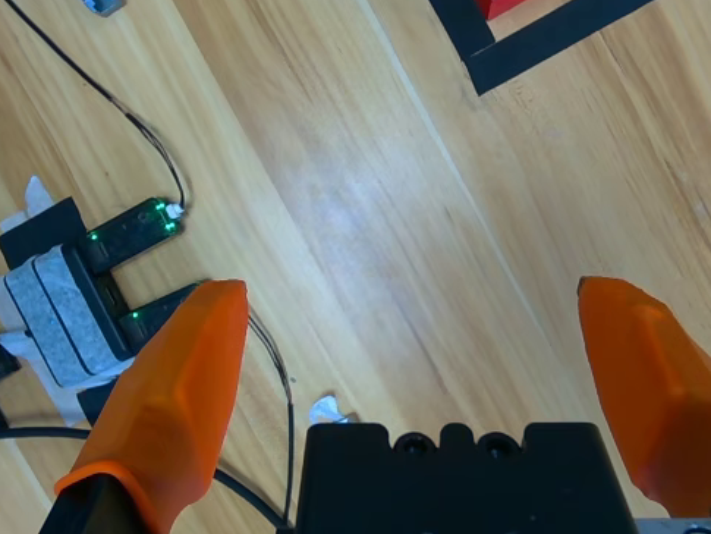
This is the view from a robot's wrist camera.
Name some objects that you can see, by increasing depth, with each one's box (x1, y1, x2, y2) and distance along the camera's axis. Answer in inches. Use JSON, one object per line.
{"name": "black electronic device", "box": [79, 198, 183, 274], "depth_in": 12.3}
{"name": "black electronic device", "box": [119, 283, 199, 354], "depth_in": 12.6}

